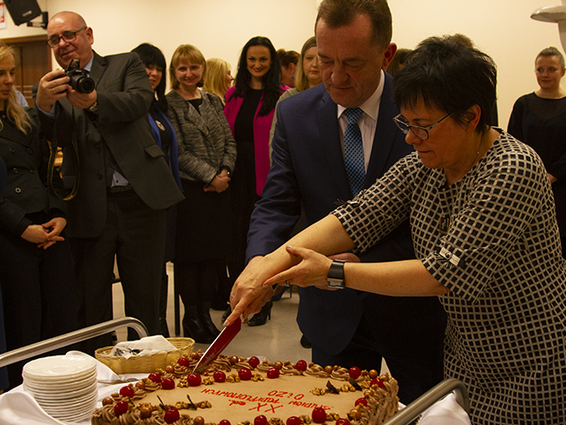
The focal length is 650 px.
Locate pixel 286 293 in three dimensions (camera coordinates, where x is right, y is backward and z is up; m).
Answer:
(0.03, -5.70, -0.71)

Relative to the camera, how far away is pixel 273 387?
54.0 inches

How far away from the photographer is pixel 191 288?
424 centimetres

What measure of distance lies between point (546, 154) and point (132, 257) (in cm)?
313

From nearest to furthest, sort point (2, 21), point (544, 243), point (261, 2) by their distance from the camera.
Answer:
point (544, 243), point (261, 2), point (2, 21)

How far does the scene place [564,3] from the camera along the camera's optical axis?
114cm

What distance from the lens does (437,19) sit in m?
6.67

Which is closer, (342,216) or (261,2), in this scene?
(342,216)

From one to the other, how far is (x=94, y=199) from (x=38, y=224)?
32 cm

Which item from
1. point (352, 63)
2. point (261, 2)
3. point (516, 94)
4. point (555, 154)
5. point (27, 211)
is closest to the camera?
point (352, 63)

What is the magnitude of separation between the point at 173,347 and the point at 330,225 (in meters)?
0.58

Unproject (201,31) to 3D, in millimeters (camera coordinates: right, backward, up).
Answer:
(-992, -8000, 2206)

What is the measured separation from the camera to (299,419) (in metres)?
1.18

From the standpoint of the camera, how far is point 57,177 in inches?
119

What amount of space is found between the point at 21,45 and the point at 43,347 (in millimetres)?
8598

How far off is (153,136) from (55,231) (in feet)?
2.78

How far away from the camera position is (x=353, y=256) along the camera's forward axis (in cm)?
160

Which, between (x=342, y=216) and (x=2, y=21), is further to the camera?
(x=2, y=21)

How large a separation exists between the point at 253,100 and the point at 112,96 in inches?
67.8

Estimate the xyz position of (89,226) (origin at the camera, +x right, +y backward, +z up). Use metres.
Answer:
(-0.91, -3.06, -0.07)

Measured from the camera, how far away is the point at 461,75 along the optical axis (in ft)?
4.52

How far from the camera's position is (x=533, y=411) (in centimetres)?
144

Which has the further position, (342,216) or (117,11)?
(117,11)
